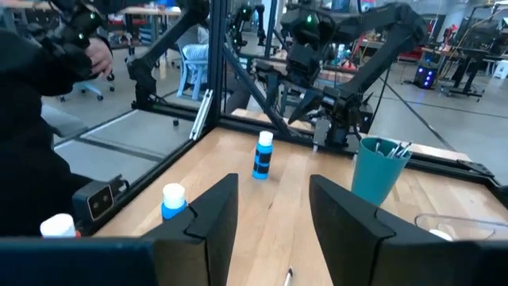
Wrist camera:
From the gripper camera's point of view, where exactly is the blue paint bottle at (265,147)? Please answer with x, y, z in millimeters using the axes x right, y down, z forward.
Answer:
[26, 12, 520]
